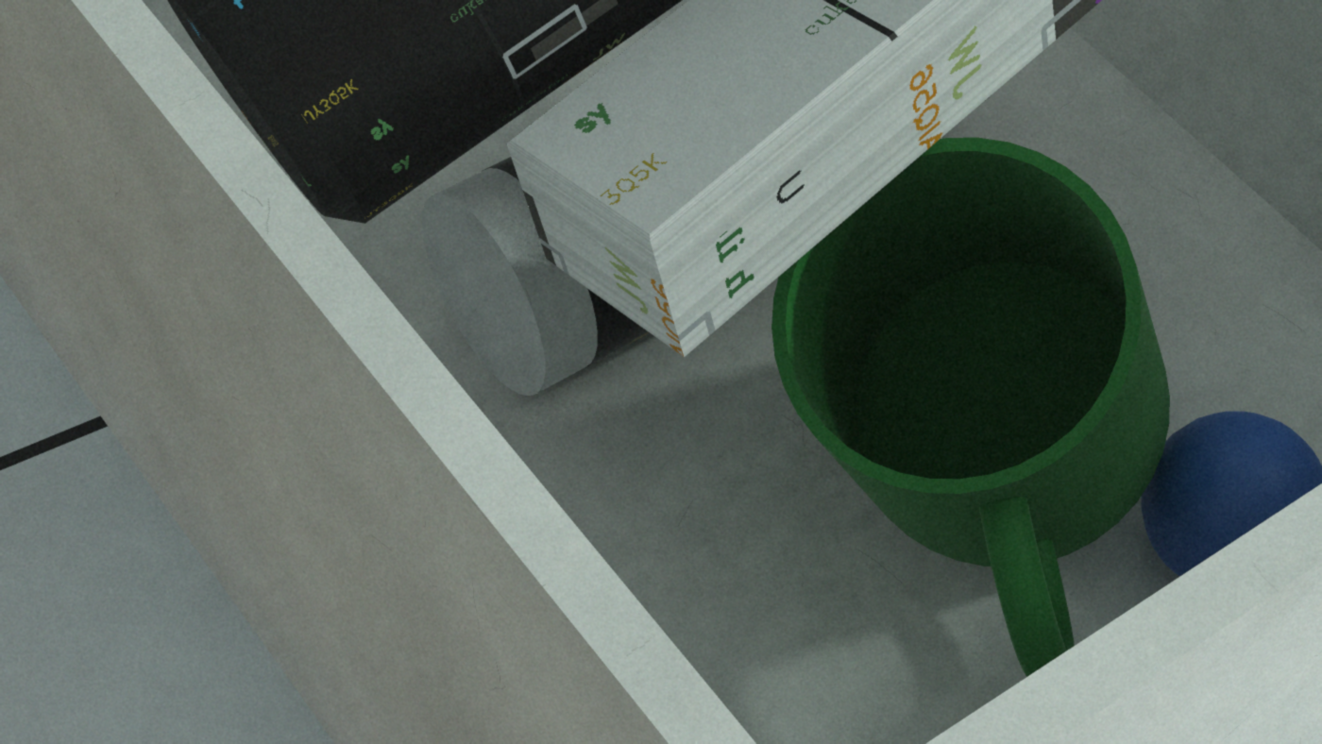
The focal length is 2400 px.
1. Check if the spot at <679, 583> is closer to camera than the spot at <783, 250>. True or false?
false
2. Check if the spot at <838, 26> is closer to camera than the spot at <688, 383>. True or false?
true
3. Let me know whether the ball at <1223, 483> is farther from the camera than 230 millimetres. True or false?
true
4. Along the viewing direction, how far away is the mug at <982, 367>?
567 millimetres
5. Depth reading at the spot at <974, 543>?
532 millimetres
